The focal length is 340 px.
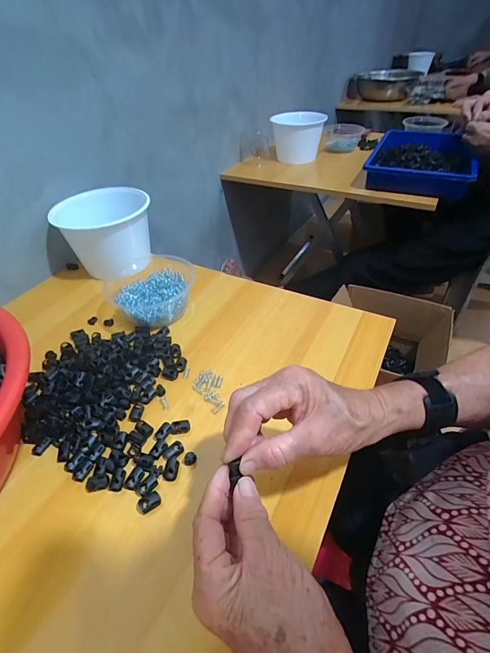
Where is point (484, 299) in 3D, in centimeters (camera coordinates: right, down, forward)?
(91.5, -10.2, 128.5)

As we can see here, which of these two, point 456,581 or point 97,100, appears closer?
point 456,581

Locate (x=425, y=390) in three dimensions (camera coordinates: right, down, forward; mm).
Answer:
(158, 56, 293)

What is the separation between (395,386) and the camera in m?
0.298

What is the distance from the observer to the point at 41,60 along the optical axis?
0.506 metres

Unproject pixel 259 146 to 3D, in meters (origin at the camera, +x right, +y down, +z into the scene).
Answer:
(0.046, -0.581, 1.086)

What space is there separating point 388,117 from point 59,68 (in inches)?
65.97

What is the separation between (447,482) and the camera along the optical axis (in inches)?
12.40

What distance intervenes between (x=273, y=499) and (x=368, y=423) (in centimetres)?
13.0

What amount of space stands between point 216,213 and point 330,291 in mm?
429

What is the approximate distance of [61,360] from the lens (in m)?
0.459

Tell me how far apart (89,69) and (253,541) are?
2.399ft

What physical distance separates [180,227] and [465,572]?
0.913 metres

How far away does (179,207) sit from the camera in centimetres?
90.1

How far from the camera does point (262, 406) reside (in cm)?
25.1

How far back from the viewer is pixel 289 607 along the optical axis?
0.619 feet

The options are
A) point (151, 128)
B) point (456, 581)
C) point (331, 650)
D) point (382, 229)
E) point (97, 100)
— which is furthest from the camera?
point (382, 229)

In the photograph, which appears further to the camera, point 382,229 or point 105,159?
point 382,229

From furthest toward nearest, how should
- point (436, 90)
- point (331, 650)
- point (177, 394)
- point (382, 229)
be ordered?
point (436, 90)
point (382, 229)
point (177, 394)
point (331, 650)

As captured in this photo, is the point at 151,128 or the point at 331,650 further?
the point at 151,128

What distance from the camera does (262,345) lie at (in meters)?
0.473

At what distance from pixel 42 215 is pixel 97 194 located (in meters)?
0.100

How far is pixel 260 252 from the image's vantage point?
67.96 inches
